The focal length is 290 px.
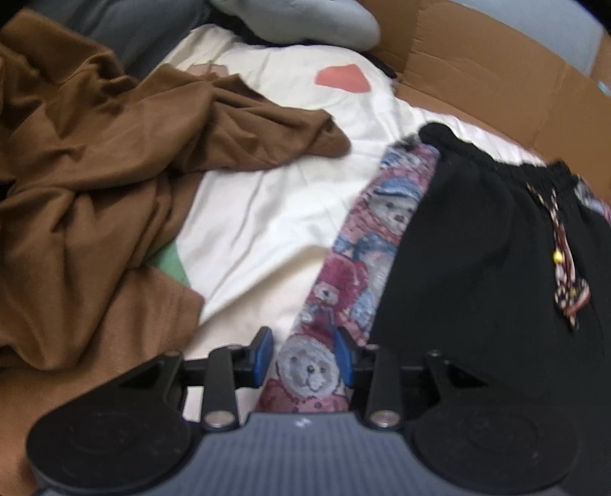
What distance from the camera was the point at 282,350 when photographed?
14.0cm

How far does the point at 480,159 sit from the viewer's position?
8.96 inches

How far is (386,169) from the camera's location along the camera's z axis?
207 millimetres

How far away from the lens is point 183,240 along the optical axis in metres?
0.174

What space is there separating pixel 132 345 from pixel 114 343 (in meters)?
0.010

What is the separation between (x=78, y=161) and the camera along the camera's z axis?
136 mm

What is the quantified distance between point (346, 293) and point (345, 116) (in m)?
0.196

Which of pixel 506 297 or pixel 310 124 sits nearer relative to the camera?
pixel 506 297

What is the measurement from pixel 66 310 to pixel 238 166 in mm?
163

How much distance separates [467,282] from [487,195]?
0.094 metres

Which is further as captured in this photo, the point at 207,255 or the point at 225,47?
the point at 225,47

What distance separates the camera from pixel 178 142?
169 millimetres

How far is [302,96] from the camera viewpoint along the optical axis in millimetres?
254

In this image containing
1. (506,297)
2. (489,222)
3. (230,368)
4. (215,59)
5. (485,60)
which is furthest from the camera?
(485,60)

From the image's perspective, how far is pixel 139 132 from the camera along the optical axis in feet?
0.537

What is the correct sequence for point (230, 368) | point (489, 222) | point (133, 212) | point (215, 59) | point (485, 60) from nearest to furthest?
point (230, 368) → point (133, 212) → point (489, 222) → point (215, 59) → point (485, 60)

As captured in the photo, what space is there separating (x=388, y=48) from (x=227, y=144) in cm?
47.2

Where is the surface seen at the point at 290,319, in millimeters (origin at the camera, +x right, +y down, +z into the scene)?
(-8, 31, 164)

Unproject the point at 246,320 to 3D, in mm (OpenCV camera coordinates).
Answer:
(-34, 32, 160)

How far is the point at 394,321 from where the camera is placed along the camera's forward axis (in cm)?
15.6

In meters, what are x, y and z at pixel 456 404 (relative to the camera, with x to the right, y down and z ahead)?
(0.040, 0.036, 0.060)

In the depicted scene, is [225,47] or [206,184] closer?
[206,184]

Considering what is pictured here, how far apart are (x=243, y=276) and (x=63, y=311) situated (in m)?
0.108
